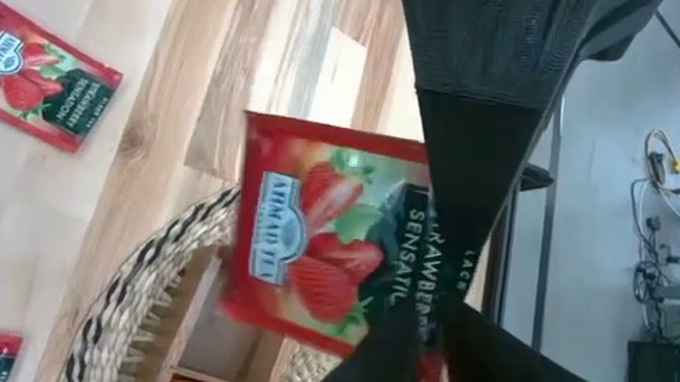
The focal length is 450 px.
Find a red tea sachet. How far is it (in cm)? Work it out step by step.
Pixel: (15, 71)
Edge pixels: (3, 120), (53, 37)
Size in the image = √((53 - 3)² + (120 - 37)²) = 97 px
Real size ≈ 6.3 cm
Depth = focal length × real size / size in the image = 450 × 6.3 / 97 = 29.2 cm
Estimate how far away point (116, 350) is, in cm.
29.6
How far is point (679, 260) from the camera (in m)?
2.880
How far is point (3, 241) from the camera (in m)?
0.269
